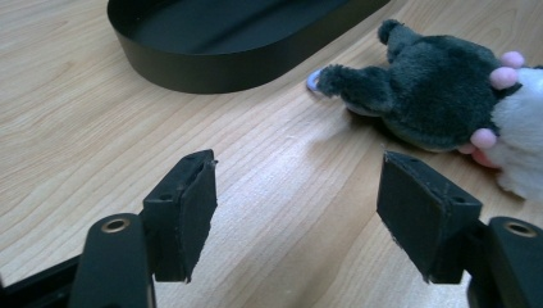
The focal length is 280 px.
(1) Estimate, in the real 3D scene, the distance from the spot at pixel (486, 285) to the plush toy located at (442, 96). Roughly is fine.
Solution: about 10 cm
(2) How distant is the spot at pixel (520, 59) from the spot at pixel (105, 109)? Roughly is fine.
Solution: about 24 cm
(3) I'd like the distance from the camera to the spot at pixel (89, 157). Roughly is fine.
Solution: about 16 cm
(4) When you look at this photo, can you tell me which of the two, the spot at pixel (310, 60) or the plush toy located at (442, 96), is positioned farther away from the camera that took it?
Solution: the spot at pixel (310, 60)
